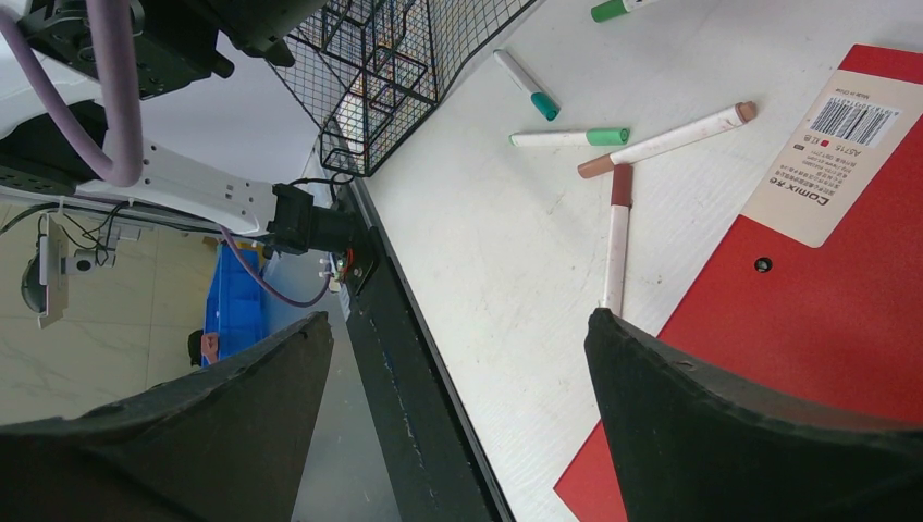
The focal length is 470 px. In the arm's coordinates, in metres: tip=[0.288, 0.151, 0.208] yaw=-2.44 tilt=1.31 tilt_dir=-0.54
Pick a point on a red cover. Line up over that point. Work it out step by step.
Red cover: at (809, 326)
Spot straight below the gripper: (728, 352)
Offset right in the image ≈ 0.046 m
Offset up in the image ≈ 0.007 m
Image right, in the arm's axes = (cos(yaw), sin(yaw)) = (cos(-2.44), sin(-2.44)) = (-0.764, -0.645)
Image up, in the arm's axes = (-sin(yaw), cos(yaw)) = (0.645, -0.764)
Move = offset right · image right + offset up · image up = 0.046 · (-0.764, -0.645) + 0.007 · (0.645, -0.764) = (-0.031, -0.035) m
Goal = tip + move = (0.288, 0.151) + (-0.031, -0.035) = (0.257, 0.116) m
Distance to move = √((-0.031)² + (-0.035)²) = 0.047 m
Lined up before the move (within 0.02 m)? 0.047 ≥ 0.02, so no
